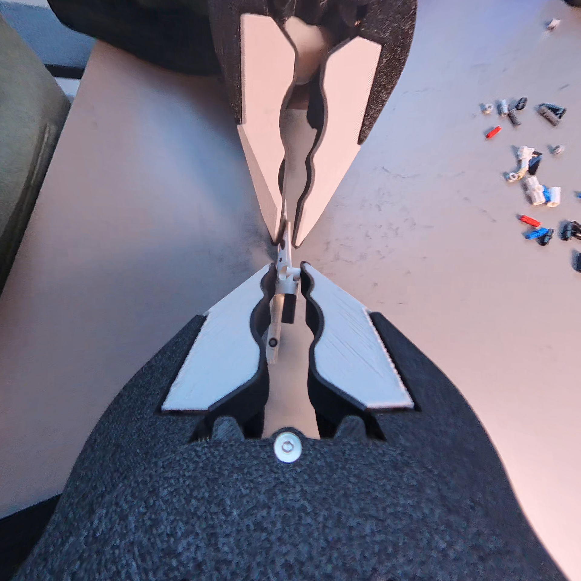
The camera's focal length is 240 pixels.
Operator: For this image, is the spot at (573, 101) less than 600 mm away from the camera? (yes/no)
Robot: Yes
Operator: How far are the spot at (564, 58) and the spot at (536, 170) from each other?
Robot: 164 mm
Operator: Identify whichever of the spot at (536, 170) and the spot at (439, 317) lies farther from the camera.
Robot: The spot at (536, 170)
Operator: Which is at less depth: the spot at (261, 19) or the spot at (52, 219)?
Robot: The spot at (261, 19)
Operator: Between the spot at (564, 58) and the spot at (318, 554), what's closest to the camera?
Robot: The spot at (318, 554)
